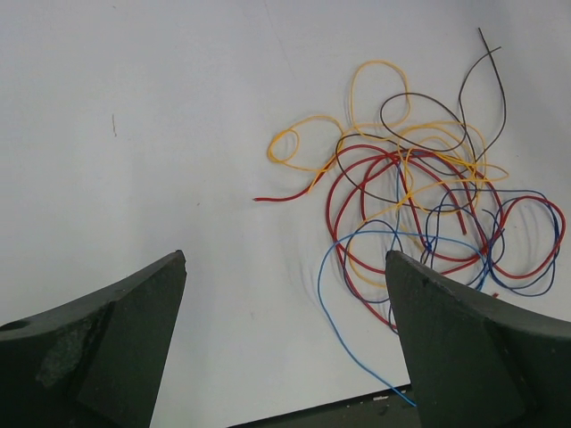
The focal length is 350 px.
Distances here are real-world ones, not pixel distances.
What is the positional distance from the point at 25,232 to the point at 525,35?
629 millimetres

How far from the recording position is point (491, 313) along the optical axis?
0.082 m

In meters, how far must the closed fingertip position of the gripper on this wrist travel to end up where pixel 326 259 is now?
0.200

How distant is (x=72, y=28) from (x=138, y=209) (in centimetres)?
22.0

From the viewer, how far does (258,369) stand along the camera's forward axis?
334 millimetres

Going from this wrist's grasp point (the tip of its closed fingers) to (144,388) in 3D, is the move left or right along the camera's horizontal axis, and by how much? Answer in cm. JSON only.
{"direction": "left", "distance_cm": 4.3}

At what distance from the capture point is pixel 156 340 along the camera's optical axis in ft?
0.383

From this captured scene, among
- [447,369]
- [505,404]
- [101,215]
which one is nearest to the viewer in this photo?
[505,404]

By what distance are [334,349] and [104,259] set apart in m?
0.241

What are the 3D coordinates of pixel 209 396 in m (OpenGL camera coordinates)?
(-0.074, -0.168, -0.324)

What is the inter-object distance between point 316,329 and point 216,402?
116mm

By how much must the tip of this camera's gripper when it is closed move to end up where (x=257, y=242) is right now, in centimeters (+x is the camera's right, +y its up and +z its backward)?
(-3.0, -0.9, -20.8)

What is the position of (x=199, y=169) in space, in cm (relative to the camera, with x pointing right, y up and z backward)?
(-9.4, 4.9, -36.6)

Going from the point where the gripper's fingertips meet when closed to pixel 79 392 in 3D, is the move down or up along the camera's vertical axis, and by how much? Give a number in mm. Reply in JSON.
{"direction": "down", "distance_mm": 20}

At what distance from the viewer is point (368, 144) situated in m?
0.393

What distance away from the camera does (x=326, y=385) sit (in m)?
0.338

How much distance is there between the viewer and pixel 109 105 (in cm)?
36.8

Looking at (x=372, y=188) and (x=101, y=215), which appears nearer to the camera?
(x=101, y=215)

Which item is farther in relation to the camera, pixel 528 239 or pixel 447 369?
pixel 528 239

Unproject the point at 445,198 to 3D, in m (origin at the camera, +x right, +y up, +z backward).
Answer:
(0.177, 0.021, -0.391)

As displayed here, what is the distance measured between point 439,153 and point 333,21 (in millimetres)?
205

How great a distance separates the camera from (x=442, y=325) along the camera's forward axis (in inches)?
3.76

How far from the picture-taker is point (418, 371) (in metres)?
0.113

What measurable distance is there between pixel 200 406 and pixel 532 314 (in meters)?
0.316

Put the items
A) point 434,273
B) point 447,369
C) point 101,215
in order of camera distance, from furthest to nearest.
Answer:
point 101,215
point 434,273
point 447,369

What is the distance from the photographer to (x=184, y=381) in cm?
32.4

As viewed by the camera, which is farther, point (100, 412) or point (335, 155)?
point (335, 155)
